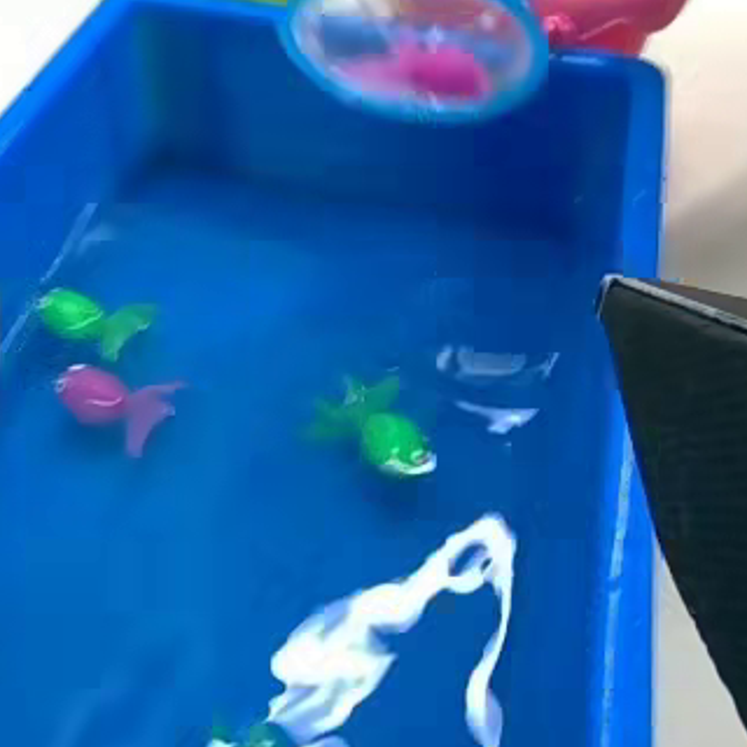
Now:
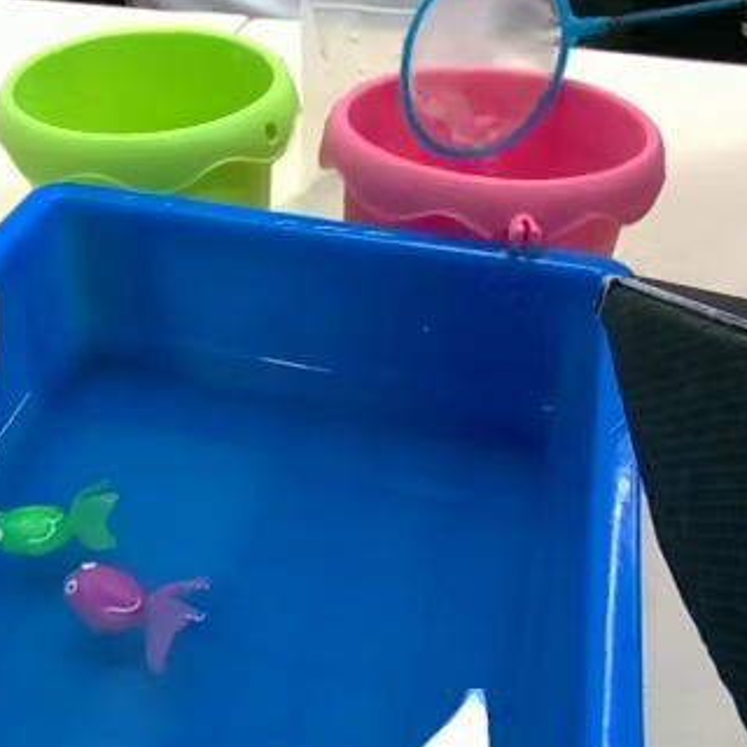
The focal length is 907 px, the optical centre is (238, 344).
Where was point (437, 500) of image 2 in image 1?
[470, 281]
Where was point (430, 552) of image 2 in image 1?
[463, 322]
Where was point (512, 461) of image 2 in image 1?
[538, 250]
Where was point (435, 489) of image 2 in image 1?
[468, 272]
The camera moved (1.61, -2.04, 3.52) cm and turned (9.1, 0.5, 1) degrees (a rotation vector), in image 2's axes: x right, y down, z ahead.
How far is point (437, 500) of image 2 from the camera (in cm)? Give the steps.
In image 1: (470, 281)
Lens distortion: small
Corrected for the turn = (470, 281) rotated by (-9.1, -0.5, -1) degrees = (462, 421)
Shift in y = 421 - 500 = -79 px
Pixels from centre = 421 - 344 = 77 px
Depth = (focal length · move down - pixels from centre · move ahead) / shift = (907 · (-2.04) - 77 · 3.52) / (-79) = (-1850.28 - 271.04) / (-79) = -2121.32 / (-79) = 26.9 cm
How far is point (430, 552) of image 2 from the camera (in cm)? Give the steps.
In image 1: (463, 322)
Lens distortion: small
Corrected for the turn = (463, 322) rotated by (-9.1, -0.5, -1) degrees = (457, 463)
Shift in y = 463 - 552 = -89 px
Pixels from centre = 463 - 344 = 119 px
Depth = (focal length · move down - pixels from centre · move ahead) / shift = (907 · (-2.04) - 119 · 3.52) / (-89) = (-1850.28 - 418.88) / (-89) = -2269.16 / (-89) = 25.5 cm
